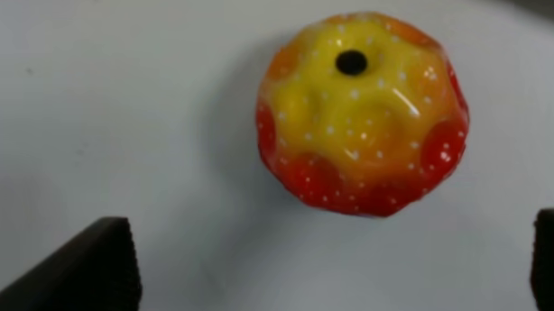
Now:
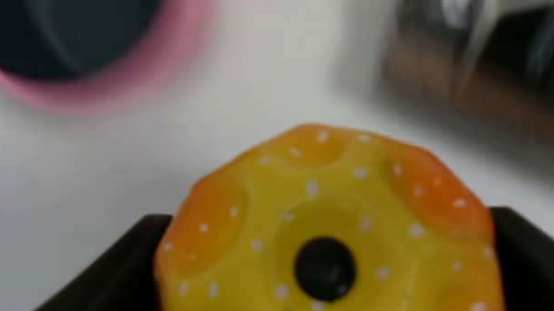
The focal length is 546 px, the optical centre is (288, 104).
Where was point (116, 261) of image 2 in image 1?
on the gripper
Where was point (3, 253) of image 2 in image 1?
out of view
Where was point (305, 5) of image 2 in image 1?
out of view
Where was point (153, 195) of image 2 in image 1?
[116, 20]
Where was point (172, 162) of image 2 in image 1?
out of view
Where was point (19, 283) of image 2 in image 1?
out of view
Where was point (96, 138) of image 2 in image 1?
out of view
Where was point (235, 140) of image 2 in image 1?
out of view
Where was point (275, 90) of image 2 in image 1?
out of view
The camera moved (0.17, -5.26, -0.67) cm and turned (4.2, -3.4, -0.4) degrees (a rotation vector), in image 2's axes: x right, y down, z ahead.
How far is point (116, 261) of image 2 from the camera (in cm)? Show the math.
Match in image 1: it moves with the camera, so can't triangulate
Depth by eye ≈ 8.9 cm
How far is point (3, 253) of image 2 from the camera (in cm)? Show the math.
Match in image 1: out of view, so can't triangulate
Depth by eye ≈ 21.8 cm
